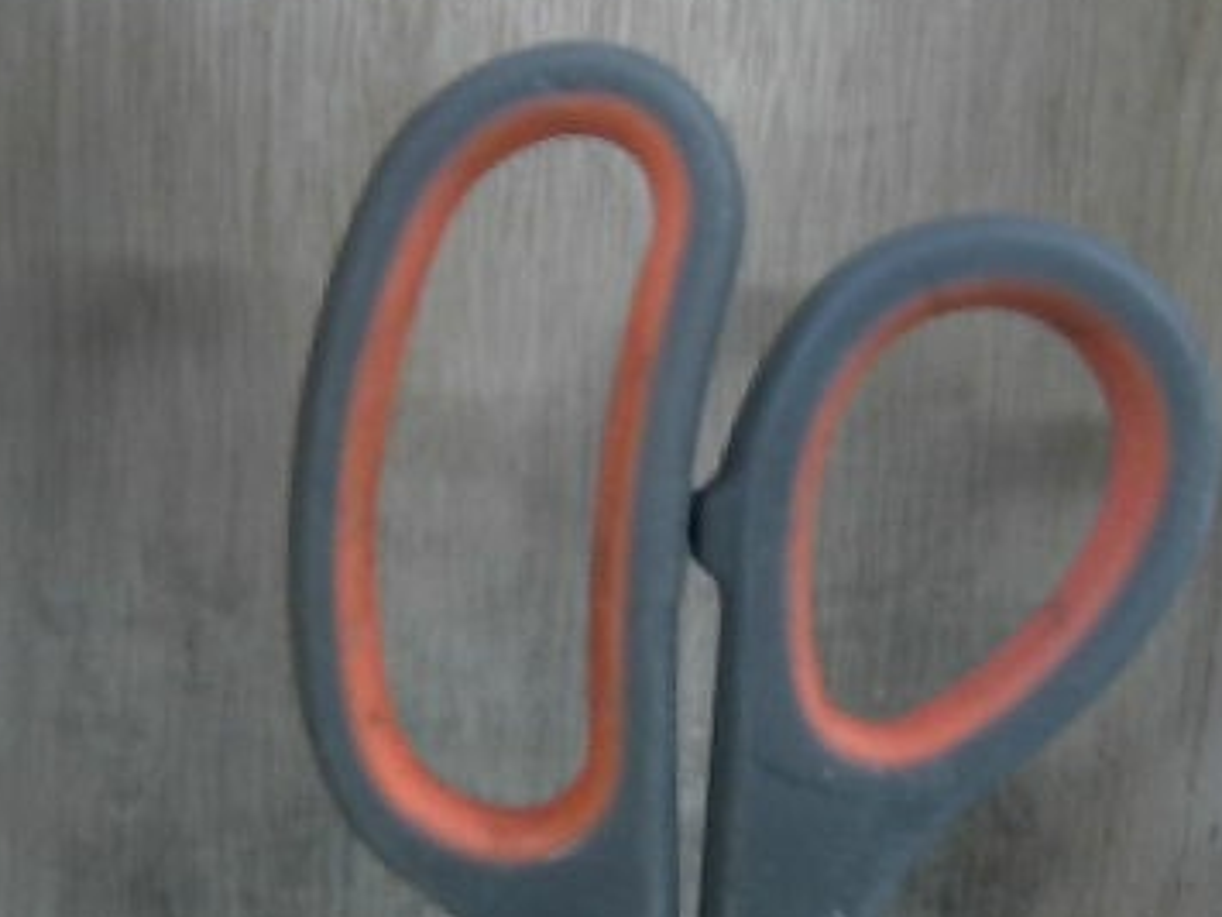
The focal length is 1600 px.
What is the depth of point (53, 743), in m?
0.19
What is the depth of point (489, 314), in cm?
18.4
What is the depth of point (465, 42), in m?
0.18
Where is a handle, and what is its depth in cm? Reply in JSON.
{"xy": [561, 884], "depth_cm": 13.7}
